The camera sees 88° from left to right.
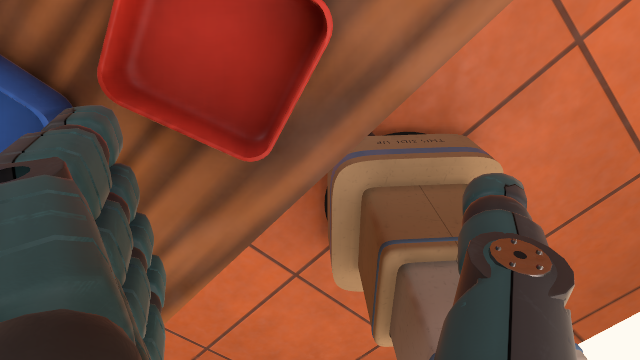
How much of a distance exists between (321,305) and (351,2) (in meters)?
1.433

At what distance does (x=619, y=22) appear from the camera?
964 mm

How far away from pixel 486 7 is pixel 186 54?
177 millimetres

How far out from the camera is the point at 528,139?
1130 millimetres

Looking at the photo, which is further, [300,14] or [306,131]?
[306,131]

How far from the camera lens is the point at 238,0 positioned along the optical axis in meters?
0.183

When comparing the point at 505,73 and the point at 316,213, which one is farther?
the point at 316,213

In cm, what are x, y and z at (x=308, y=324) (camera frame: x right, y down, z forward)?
(-5.2, 65.9, 152.0)

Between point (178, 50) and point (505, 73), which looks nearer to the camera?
point (178, 50)

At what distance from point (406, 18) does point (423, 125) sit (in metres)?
0.937

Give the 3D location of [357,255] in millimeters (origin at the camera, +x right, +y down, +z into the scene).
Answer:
(121, 243, 1074)

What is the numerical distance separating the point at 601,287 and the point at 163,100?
1.974 meters

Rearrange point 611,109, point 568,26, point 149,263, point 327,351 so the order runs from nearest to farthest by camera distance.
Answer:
point 149,263 → point 568,26 → point 611,109 → point 327,351

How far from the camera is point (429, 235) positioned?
2.485 feet

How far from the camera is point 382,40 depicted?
0.200 metres

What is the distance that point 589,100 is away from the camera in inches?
42.31

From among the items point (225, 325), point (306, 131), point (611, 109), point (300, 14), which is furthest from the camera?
point (225, 325)

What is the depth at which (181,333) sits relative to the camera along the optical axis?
150.0 centimetres

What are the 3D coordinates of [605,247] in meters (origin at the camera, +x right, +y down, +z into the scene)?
(1.195, 0.283, 1.394)

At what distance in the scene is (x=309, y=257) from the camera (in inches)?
52.24

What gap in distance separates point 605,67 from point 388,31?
1.207 meters

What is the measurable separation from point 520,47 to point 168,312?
1120 mm

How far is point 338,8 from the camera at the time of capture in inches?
7.48
